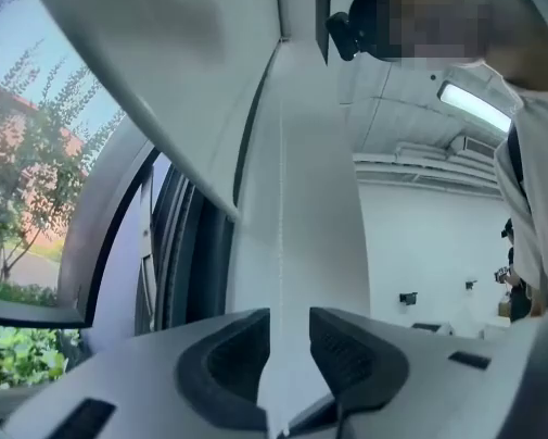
closer to camera (the surface at (403, 242) vs the surface at (357, 88))	The surface at (357, 88).
depth at the surface at (377, 149)	1.83 m.
the surface at (306, 348)-to-surface at (267, 124) depth gap	0.19 m.
farther one between the surface at (255, 288) and the surface at (420, 116)	The surface at (420, 116).
